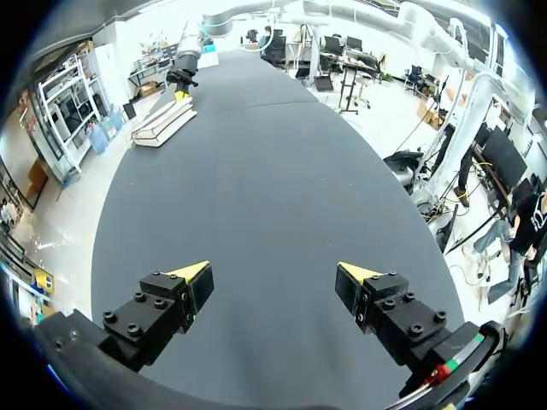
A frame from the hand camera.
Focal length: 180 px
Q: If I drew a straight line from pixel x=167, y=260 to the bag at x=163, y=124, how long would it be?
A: 39.5 cm
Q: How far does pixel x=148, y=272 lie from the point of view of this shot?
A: 22.6 cm
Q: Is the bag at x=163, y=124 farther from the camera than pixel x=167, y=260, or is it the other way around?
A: The bag at x=163, y=124
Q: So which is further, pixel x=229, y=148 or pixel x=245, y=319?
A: Pixel x=229, y=148
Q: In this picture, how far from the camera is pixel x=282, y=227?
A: 27.9 cm
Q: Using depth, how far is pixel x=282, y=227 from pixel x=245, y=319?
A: 14.8 cm
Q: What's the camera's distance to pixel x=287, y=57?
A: 355.9 cm
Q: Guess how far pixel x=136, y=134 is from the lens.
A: 41.4 cm
